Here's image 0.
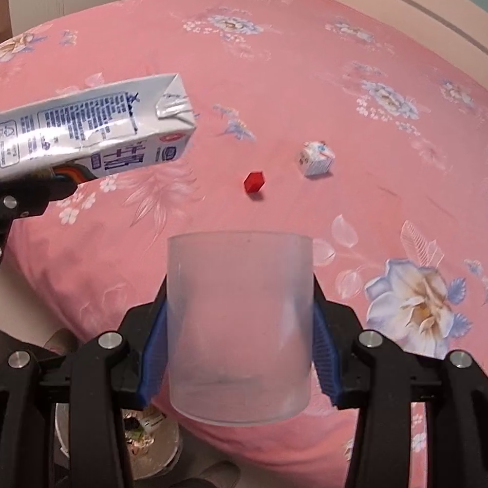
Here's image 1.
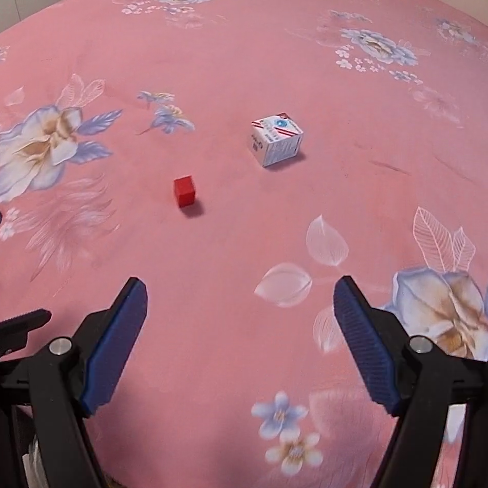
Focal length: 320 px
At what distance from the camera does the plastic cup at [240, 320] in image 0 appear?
8 cm.
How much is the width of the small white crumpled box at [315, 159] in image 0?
6 cm.
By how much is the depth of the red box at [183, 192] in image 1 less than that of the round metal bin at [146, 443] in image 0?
27 cm.
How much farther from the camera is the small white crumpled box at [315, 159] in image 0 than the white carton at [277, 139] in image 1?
16 cm.
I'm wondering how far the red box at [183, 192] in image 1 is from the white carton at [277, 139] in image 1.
13 cm.
